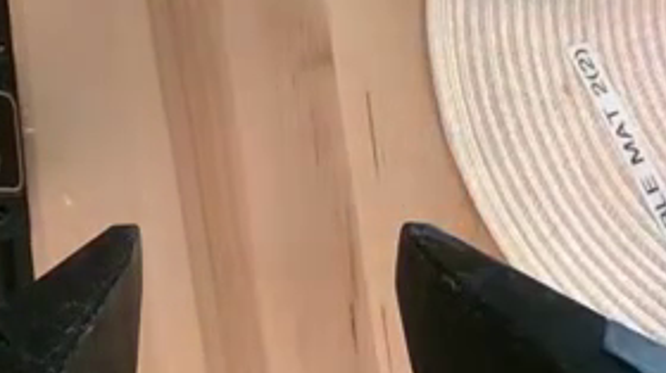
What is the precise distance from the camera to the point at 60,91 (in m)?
0.328

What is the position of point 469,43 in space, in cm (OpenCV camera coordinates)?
(5.4, -5.8, 32.3)

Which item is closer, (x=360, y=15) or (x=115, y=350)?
(x=115, y=350)

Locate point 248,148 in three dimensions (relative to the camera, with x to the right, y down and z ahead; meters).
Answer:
(-0.036, -0.016, 0.325)

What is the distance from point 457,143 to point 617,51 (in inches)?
2.81

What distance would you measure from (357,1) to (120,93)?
10.9 cm

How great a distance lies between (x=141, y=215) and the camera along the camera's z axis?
1.065ft

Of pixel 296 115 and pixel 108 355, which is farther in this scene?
pixel 296 115

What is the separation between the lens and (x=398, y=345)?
0.320 m

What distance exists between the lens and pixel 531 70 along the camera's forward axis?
32.2 cm

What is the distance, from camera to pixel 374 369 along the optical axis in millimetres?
320

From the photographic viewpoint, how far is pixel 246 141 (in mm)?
325

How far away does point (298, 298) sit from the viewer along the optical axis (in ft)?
1.055

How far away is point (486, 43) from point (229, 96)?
107mm

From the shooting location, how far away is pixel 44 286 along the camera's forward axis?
8.2 centimetres

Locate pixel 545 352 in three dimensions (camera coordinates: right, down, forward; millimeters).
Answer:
(19, 15, 74)

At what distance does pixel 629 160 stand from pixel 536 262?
53 mm

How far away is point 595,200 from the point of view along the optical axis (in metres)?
0.320

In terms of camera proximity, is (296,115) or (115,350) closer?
(115,350)

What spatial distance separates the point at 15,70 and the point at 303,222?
0.474ft

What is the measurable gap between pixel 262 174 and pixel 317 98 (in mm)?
39
